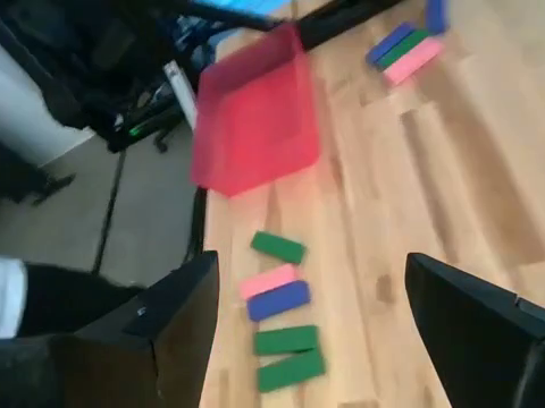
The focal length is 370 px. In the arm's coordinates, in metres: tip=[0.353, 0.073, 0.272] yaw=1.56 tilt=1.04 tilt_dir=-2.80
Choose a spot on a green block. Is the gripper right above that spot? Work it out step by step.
Green block: at (301, 367)
Where the gripper would land: (469, 382)
Error right in the picture ≈ -0.153 m
Error up in the picture ≈ 0.021 m
Picture right, in the arm's axes = (cos(yaw), sin(yaw)) = (cos(1.56), sin(1.56)) = (0.011, 1.000)
Picture up, in the arm's axes = (-sin(yaw), cos(yaw)) = (-1.000, 0.011)
Move = error right × picture right + error up × picture up = -0.153 × (0.011, 1.000) + 0.021 × (-1.000, 0.011) = (-0.023, -0.153) m
Target = tip + move = (0.353, 0.073) + (-0.023, -0.153) = (0.330, -0.080) m
Length of the move = √((-0.023)² + (-0.153)²) = 0.155 m
Lined up (within 0.02 m)? 0.155 ≥ 0.02, so no
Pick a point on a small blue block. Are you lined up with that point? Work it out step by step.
Small blue block: at (288, 296)
Where the gripper would land: (469, 382)
Error right in the picture ≈ -0.169 m
Error up in the picture ≈ 0.100 m
Picture right, in the arm's axes = (cos(yaw), sin(yaw)) = (cos(1.56), sin(1.56)) = (0.011, 1.000)
Picture up, in the arm's axes = (-sin(yaw), cos(yaw)) = (-1.000, 0.011)
Move = error right × picture right + error up × picture up = -0.169 × (0.011, 1.000) + 0.100 × (-1.000, 0.011) = (-0.102, -0.168) m
Target = tip + move = (0.353, 0.073) + (-0.102, -0.168) = (0.251, -0.095) m
Length of the move = √((-0.102)² + (-0.168)²) = 0.197 m
Lined up (within 0.02 m)? 0.197 ≥ 0.02, so no
